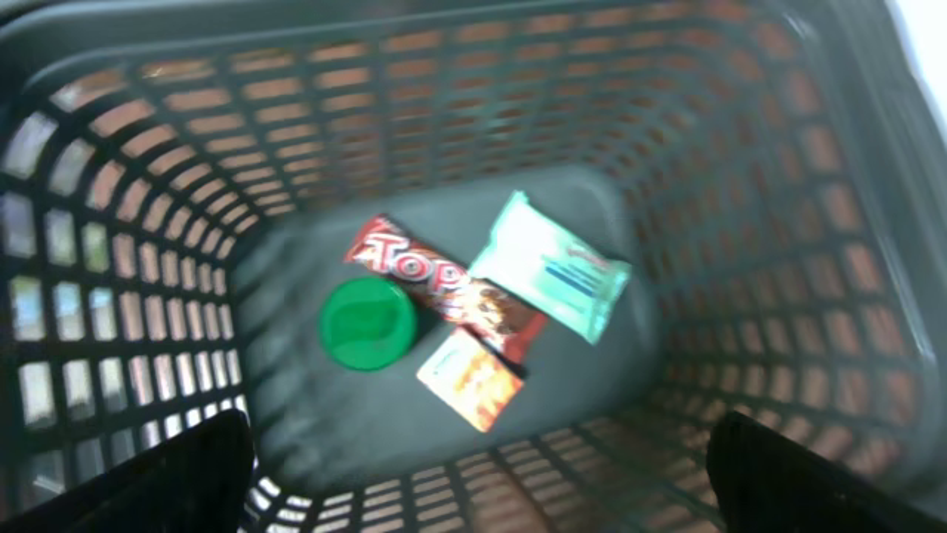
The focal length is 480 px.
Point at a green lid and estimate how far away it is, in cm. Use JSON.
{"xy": [366, 319], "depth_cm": 33.2}
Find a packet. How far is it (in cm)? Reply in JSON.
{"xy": [537, 261], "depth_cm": 42.5}
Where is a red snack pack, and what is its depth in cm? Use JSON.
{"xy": [471, 302], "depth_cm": 41.4}
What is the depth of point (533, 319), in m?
0.42
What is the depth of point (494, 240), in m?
0.43
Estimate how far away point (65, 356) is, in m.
0.20
